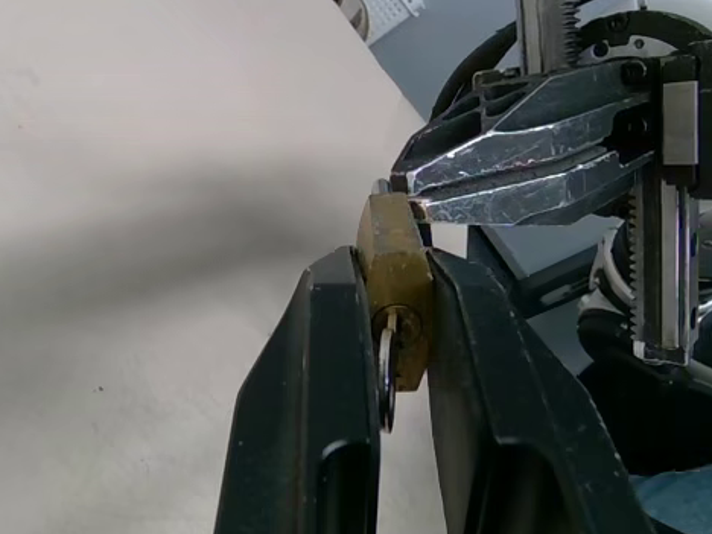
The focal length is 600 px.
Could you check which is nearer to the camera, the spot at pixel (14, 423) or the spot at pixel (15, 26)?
spot at pixel (14, 423)
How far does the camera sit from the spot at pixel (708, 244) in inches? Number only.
11.1
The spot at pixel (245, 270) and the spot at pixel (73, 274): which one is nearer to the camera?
spot at pixel (73, 274)
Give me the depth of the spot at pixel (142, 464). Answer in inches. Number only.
8.1
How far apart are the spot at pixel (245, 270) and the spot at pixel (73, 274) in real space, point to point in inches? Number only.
3.6
